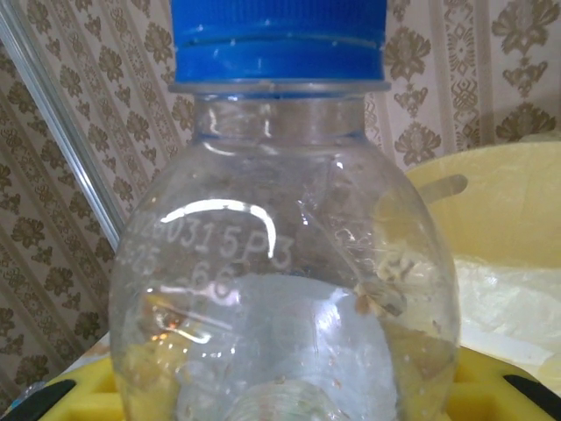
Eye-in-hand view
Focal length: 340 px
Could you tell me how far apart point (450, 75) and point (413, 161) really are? About 135 millimeters.
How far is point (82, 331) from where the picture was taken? About 849 millimeters.
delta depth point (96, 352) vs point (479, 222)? About 309 millimeters.
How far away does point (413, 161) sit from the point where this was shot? About 549 millimeters.
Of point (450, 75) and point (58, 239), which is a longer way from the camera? Point (58, 239).
